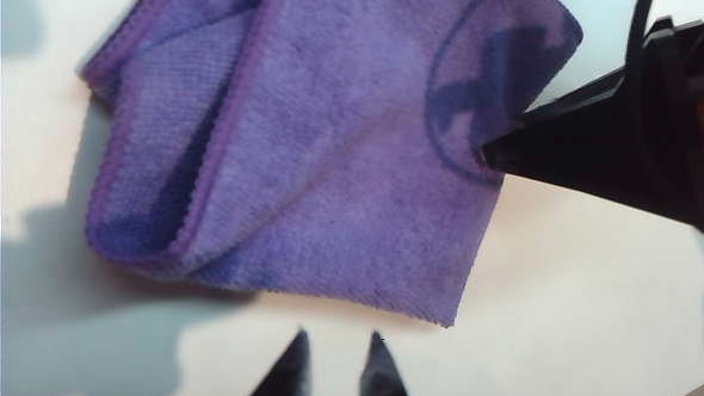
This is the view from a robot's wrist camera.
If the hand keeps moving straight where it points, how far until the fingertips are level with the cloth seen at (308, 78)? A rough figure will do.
~9 cm.
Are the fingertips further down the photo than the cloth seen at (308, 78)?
Yes.
